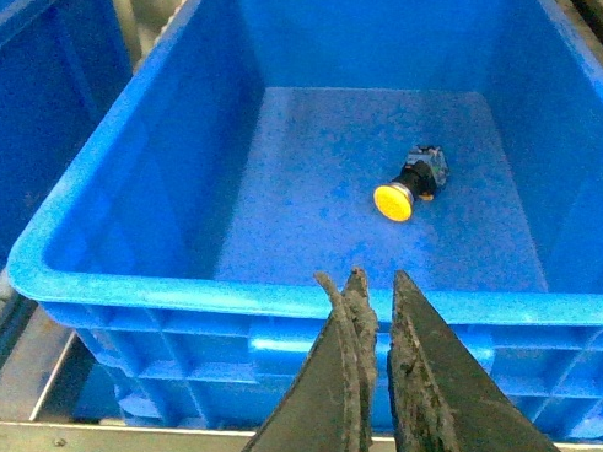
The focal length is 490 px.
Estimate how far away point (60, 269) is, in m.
0.23
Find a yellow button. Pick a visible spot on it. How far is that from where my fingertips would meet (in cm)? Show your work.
Where the fingertips would meet: at (378, 287), depth ≈ 10.0 cm
Yellow button: at (393, 202), depth ≈ 45.4 cm
Forward = object depth - fingertip depth = 45.4 - 10.0 = 35.4 cm
Right of the fingertips ≈ 4.2 cm
Down from the fingertips ≈ 0.0 cm
Distance = √(forward² + right² + down²) = √(35.4² + 4.2² + 0.0²) = 35.6 cm
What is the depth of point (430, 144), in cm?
55.3
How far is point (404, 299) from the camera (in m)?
0.09
